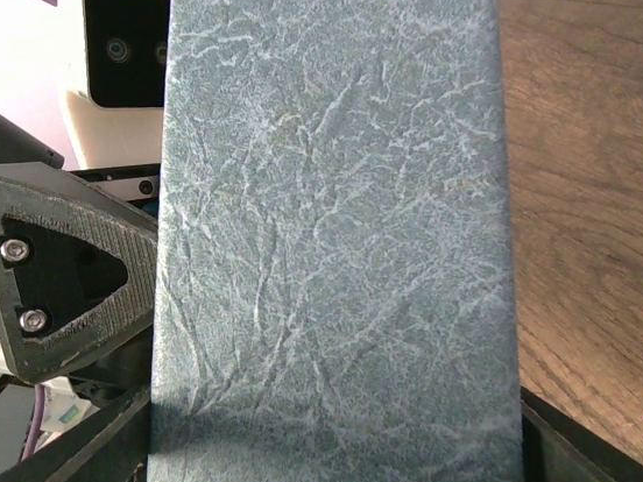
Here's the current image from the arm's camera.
Is the surface at (127, 85) at less than 30 cm from the camera? (Y/N)
Y.
Pick the nearer of the surface at (496, 427) and the surface at (104, 193).
The surface at (496, 427).
Give the 3D distance separating the surface at (104, 193) and the surface at (309, 267). [cm]
About 7.2 cm.
Which one is closer to the lens, the surface at (541, 107) or the surface at (424, 396), in this image?
The surface at (424, 396).
Tell me the distance between the camera and the surface at (235, 479). [cm]
About 7.6 cm.
